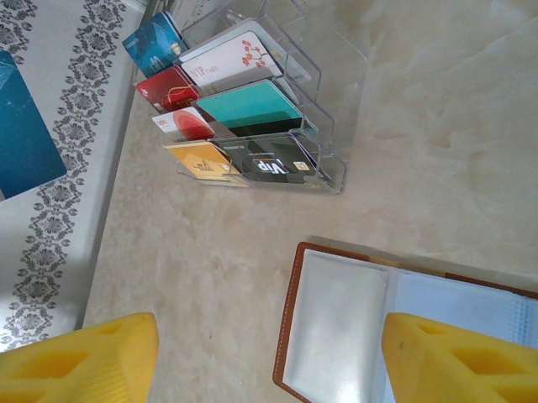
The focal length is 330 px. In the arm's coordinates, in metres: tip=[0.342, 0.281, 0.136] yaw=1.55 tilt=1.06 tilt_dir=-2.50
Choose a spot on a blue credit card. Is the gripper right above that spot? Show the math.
Blue credit card: at (30, 159)
Spot straight below the gripper: (441, 319)
Offset right in the picture: about -0.150 m
Offset up in the picture: about 0.090 m
Picture right, in the arm's axes = (cos(yaw), sin(yaw)) = (cos(1.55), sin(1.55)) = (0.021, 1.000)
Picture up, in the arm's axes = (-sin(yaw), cos(yaw)) = (-1.000, 0.021)
Move = offset right * picture right + offset up * picture up = -0.150 * (0.021, 1.000) + 0.090 * (-1.000, 0.021) = (-0.093, -0.148) m
New position = tip + move = (0.342, 0.281) + (-0.093, -0.148) = (0.249, 0.133) m
Length of the move = sqrt((-0.093)^2 + (-0.148)^2) = 0.175 m
Lined up (within 0.02 m)? 0.175 >= 0.02, so no
